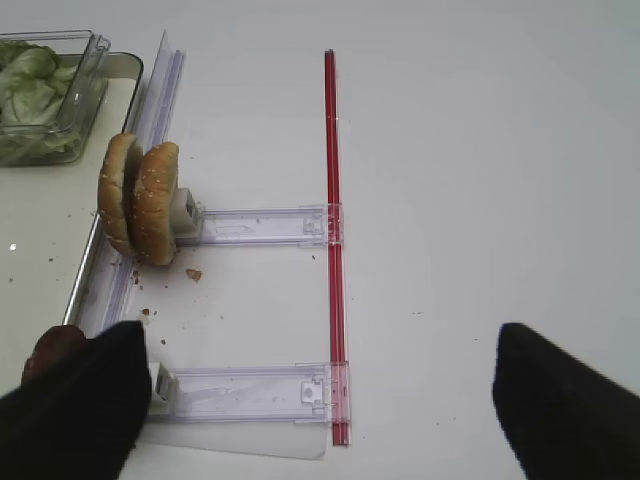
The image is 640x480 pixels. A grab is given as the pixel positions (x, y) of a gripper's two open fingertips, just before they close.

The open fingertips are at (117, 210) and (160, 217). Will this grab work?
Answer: No

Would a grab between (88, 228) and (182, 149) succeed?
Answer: Yes

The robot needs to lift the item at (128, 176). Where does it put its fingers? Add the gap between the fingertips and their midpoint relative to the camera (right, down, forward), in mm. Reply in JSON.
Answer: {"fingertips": [[83, 205], [206, 169]], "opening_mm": 87, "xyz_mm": [-126, -27, 351]}

